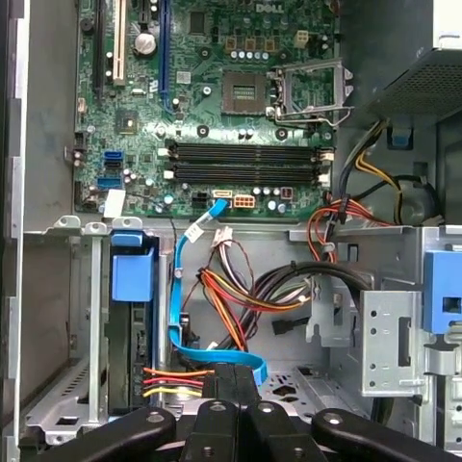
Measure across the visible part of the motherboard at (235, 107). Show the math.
True span ≈ 23.7 cm
Edges: (77, 103), (336, 111)
Apparent span = √((336 - 77)² + (111 - 103)²) = 259 px
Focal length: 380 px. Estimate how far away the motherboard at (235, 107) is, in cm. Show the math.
Depth = focal length · true span / apparent span = 380 · 23.7 / 259 = 34.8 cm
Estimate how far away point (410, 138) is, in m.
0.371
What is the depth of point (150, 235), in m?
0.222
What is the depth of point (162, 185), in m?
0.355
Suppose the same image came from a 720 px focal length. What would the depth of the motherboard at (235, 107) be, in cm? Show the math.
Depth = focal length · true span / apparent span = 720 · 23.7 / 259 = 65.9 cm
